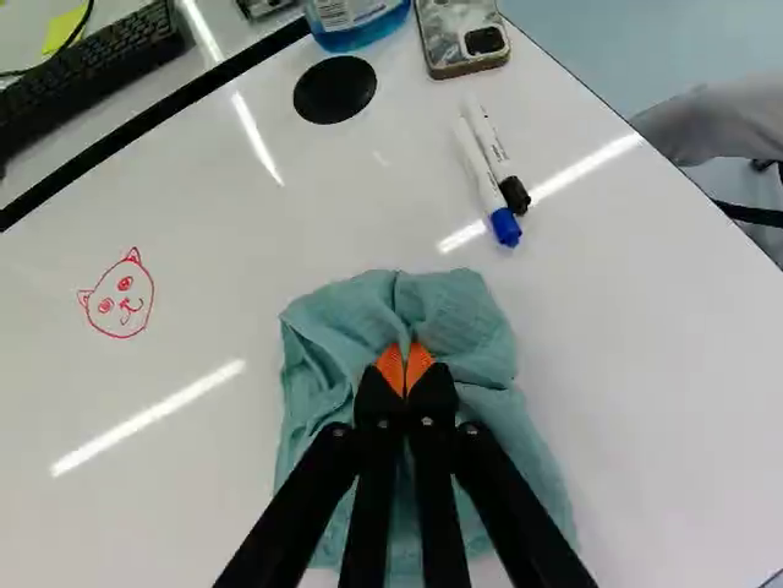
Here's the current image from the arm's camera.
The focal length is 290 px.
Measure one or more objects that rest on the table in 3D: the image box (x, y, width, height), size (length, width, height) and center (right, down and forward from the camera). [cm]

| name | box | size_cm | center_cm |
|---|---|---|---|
| blue marker | [454, 116, 67, 131] | [12.3, 1.7, 1.6] | [7.7, -9.3, 24.4] |

